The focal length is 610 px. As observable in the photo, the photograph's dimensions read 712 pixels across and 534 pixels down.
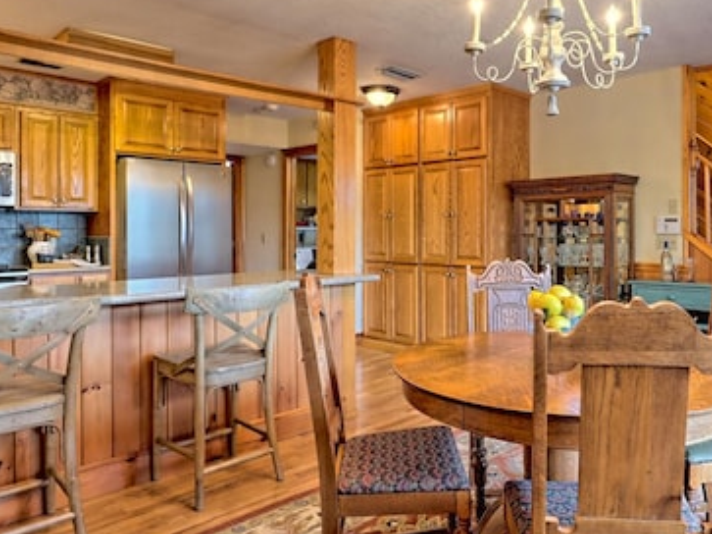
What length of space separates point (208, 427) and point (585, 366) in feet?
8.26

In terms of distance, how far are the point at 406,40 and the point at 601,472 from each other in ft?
11.1

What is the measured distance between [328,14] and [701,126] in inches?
137

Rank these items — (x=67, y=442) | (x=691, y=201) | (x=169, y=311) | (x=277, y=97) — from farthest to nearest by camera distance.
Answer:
(x=691, y=201)
(x=277, y=97)
(x=169, y=311)
(x=67, y=442)

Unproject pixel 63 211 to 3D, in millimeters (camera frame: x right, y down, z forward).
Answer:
(-2400, -481, 5465)

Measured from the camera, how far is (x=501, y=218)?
17.7ft

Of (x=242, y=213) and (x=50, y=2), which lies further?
(x=242, y=213)

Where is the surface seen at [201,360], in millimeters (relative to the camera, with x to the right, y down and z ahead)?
(-649, 394, 2774)

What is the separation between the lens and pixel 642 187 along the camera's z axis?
480 cm

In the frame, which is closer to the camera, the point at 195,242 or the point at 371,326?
the point at 195,242

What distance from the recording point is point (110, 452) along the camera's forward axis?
9.84 feet

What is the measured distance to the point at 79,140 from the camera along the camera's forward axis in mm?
5386

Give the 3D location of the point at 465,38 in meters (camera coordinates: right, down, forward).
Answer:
(0.73, -1.51, 3.93)

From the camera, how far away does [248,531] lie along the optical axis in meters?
2.53

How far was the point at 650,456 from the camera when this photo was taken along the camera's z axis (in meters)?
1.22

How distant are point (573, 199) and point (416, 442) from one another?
361 cm

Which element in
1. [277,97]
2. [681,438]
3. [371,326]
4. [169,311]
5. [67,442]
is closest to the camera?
[681,438]

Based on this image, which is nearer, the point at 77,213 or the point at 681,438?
the point at 681,438

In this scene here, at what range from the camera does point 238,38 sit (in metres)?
4.14

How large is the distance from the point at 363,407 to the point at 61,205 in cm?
305

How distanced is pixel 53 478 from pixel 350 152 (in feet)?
7.84

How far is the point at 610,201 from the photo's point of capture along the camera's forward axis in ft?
15.3

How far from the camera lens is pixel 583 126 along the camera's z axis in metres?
5.17
